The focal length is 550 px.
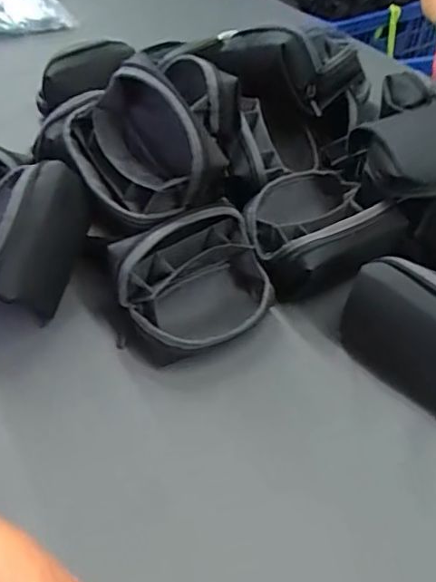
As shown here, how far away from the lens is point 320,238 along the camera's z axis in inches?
24.47

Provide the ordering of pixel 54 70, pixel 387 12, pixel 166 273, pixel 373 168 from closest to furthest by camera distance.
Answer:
pixel 166 273 → pixel 373 168 → pixel 54 70 → pixel 387 12

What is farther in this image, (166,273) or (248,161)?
(248,161)

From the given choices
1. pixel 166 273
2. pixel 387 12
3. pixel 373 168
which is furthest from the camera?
pixel 387 12

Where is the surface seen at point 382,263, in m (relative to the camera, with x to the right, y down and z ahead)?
(0.164, -0.028, 0.564)

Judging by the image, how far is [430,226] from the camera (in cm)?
67.0

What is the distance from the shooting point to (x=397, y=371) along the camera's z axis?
0.600 m

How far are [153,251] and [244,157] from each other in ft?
0.736

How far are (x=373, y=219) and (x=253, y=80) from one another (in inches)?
12.95

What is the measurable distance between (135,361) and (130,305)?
6.7cm

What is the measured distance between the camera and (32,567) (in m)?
0.290

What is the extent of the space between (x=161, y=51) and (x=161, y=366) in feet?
2.305

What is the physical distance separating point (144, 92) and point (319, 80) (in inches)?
11.66

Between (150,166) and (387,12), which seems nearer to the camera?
(150,166)

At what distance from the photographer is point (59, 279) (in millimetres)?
653

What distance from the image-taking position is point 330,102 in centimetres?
79.6

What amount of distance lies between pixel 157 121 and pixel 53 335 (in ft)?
0.908

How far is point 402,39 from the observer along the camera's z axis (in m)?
2.515

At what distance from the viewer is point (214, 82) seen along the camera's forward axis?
2.200ft

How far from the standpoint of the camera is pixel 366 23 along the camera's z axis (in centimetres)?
234.7

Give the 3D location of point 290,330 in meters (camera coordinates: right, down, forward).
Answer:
(0.084, 0.046, 0.653)

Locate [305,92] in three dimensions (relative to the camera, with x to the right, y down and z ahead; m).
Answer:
(0.122, -0.277, 0.775)
